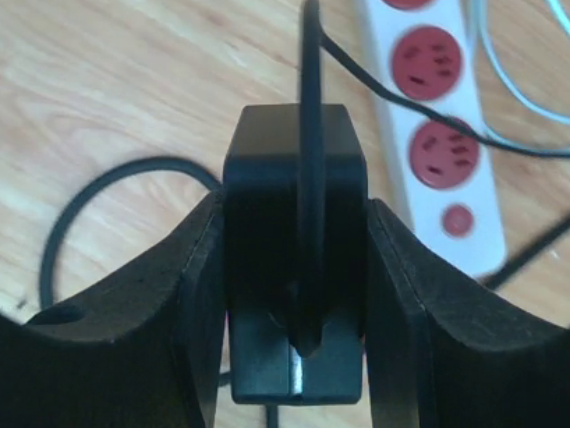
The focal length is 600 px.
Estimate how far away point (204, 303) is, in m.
0.10
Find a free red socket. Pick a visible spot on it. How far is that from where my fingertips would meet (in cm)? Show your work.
Where the fingertips would meet: at (300, 208), depth ≈ 14.9 cm
Free red socket: at (427, 62), depth ≈ 29.3 cm
Forward = object depth - fingertip depth = 29.3 - 14.9 = 14.4 cm
Right of the fingertips ≈ 6.1 cm
Down from the fingertips ≈ -5.3 cm
Distance = √(forward² + right² + down²) = √(14.4² + 6.1² + (-5.3)²) = 16.5 cm
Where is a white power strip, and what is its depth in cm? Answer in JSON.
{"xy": [393, 126], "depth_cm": 29.6}
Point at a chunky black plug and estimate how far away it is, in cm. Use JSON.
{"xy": [294, 197], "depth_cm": 12.8}
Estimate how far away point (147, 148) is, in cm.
30.9
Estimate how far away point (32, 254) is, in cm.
30.6
